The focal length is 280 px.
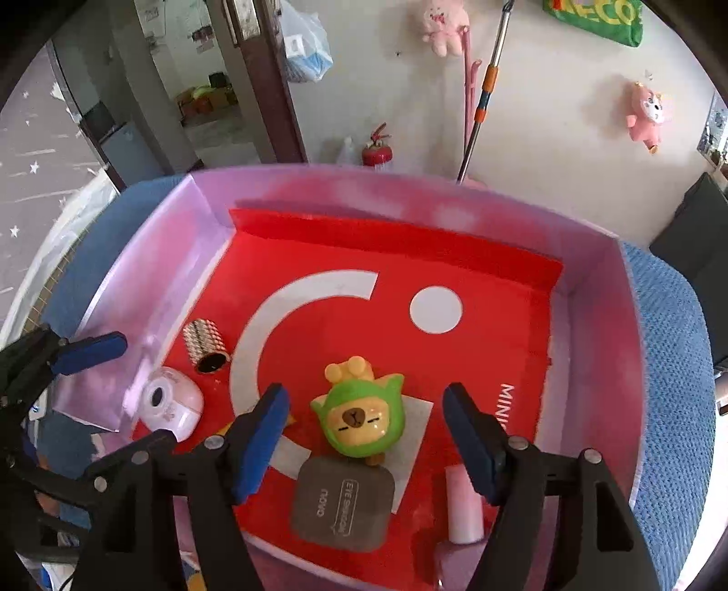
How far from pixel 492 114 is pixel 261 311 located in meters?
1.029

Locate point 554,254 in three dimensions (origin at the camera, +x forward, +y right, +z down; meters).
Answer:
(0.139, 0.116, -0.037)

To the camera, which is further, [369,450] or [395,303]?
[395,303]

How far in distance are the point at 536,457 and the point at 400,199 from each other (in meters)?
0.144

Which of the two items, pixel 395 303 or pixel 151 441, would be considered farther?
pixel 395 303

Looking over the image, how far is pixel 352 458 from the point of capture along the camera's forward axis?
125 millimetres

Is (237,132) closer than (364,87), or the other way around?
(364,87)

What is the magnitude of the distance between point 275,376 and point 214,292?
0.304ft

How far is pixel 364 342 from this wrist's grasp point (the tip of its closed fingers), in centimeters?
4.3

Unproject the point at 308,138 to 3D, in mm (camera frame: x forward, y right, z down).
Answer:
(1139, -273, -859)

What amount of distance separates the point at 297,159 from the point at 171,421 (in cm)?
56.4

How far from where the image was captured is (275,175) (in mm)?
162

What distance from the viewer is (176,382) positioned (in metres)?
0.142

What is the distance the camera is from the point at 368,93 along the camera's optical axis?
0.834 m

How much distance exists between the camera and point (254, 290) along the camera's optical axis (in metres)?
0.194

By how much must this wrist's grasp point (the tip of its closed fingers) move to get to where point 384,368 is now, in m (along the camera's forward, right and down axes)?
(0.028, 0.010, -0.006)

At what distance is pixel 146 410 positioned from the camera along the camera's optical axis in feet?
0.432

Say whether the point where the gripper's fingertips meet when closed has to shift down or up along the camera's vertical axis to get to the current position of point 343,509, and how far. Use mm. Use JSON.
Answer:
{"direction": "down", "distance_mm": 55}

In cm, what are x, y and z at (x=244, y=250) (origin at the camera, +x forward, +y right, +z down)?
(21.2, -10.0, -5.4)

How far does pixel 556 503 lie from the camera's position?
0.328 ft

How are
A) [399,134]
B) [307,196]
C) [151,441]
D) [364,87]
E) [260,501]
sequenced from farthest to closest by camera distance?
[399,134], [364,87], [307,196], [260,501], [151,441]

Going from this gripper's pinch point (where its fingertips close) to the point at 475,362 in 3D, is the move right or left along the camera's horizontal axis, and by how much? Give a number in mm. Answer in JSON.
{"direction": "right", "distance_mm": 62}

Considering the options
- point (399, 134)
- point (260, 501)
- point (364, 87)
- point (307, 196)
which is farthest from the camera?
point (399, 134)

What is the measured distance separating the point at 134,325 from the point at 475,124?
0.944 metres

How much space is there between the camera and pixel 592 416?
9.9 cm

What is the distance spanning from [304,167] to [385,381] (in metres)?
0.133

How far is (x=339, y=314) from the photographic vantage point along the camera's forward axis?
17.7 cm
